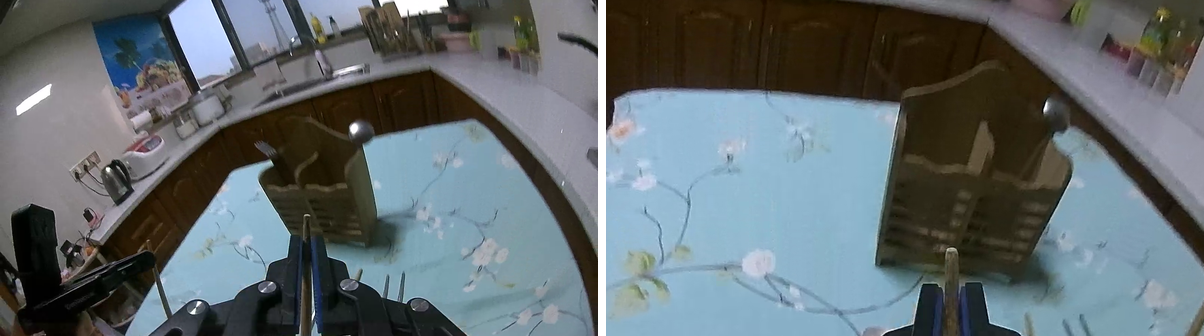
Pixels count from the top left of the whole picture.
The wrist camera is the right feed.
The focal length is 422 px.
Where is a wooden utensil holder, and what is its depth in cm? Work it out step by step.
Position in the image: (974, 198)
Edges: (965, 258), (996, 60)
Size in the image = √((996 − 965)² + (258 − 60)²) = 200 px
Real size ≈ 17.7 cm
Distance from the camera = focal length × real size ÷ size in the image = 422 × 17.7 ÷ 200 = 37.3 cm
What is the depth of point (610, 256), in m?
0.28
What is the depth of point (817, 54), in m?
1.22
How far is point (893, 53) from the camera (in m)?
1.29
